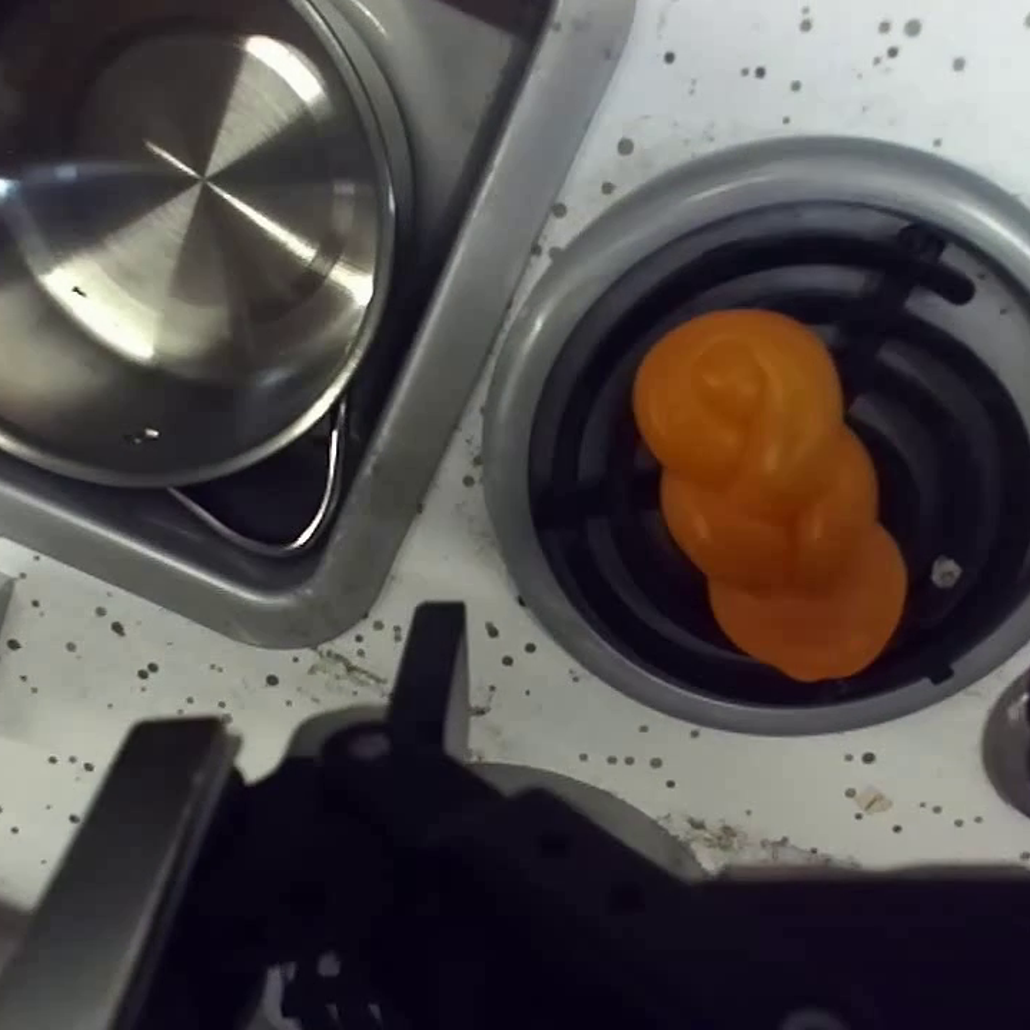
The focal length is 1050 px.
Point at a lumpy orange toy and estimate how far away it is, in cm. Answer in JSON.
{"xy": [770, 491], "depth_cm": 19.4}
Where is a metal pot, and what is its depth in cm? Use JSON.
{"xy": [122, 209], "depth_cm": 22.9}
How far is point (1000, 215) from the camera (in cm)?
20.2
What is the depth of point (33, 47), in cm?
21.7
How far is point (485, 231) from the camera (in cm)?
21.6
